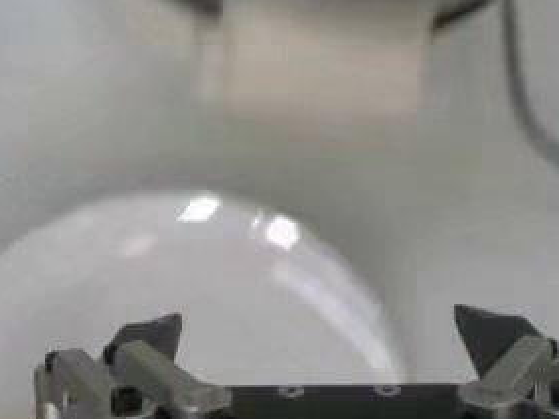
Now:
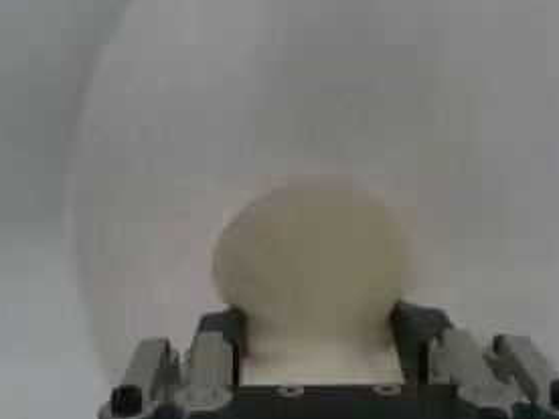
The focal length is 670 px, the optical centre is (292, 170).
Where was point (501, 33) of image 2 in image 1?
[201, 313]
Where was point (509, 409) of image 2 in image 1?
on the gripper
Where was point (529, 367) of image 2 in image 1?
on the gripper
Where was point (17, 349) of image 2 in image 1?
out of view
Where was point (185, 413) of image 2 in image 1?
on the gripper
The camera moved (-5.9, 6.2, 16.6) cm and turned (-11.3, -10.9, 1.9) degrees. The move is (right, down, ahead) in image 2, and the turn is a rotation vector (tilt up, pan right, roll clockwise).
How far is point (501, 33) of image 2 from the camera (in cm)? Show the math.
In image 1: (201, 313)
Lens distortion: small
Without the rotation = (201, 313) rotated by (11.3, 10.9, -1.9) degrees = (333, 179)
Disparity in x = 333 − 501 = -168 px
Pixels from centre = 333 − 292 = 41 px
Depth = (focal length × move right − pixels from centre × move ahead) / disparity = (670 × (-5.9) − 41 × 16.6) / (-168) = (-3953 − 680.6) / (-168) = -4633.6 / (-168) = 27.6 cm
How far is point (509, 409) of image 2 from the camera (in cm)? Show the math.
In image 1: it moves with the camera, so can't triangulate
Estimated depth ≈ 15.2 cm
